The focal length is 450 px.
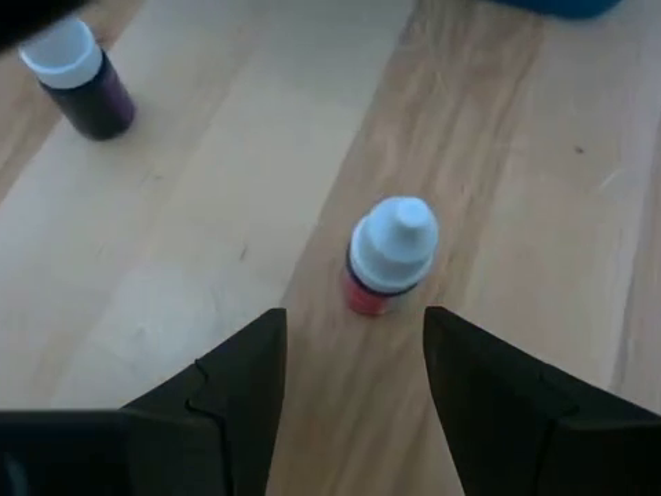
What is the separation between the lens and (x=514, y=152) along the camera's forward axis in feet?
0.478

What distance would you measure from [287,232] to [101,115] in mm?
64

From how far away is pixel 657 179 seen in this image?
0.478ft

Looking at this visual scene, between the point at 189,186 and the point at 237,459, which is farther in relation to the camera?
the point at 189,186

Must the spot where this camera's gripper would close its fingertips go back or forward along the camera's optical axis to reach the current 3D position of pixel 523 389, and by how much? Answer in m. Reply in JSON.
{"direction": "back", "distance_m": 0.044}

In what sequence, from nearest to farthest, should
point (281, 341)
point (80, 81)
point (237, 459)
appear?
point (237, 459) < point (281, 341) < point (80, 81)

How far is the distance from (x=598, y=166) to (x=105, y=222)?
0.155 metres

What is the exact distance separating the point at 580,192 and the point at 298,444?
0.374 feet

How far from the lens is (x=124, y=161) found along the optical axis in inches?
5.34

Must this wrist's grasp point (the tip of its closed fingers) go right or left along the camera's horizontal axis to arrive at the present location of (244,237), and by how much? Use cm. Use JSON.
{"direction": "left", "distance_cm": 3.2}

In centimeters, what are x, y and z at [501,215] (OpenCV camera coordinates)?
(5.2, -1.0, 13.8)

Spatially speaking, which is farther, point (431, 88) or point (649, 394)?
point (431, 88)

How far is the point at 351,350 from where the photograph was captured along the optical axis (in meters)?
0.121

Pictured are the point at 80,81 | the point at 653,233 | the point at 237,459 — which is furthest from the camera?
the point at 653,233

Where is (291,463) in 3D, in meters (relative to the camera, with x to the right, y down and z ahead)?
(-0.010, 0.054, 0.111)

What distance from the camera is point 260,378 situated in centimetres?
7.8

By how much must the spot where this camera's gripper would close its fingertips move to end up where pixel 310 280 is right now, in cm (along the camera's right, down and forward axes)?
(-1.3, -1.1, 1.7)

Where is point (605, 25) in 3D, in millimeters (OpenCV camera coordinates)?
(101, -82, 167)

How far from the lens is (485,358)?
7.6 centimetres

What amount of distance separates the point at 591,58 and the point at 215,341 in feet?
0.526

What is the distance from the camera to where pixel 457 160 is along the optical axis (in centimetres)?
14.3

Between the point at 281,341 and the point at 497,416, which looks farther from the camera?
the point at 281,341

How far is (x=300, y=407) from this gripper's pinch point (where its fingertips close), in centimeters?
2.6

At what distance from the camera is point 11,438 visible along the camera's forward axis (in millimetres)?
34

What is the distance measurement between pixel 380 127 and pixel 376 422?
0.090 metres

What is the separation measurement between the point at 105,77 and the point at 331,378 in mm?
102

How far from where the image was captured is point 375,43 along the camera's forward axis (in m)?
0.157
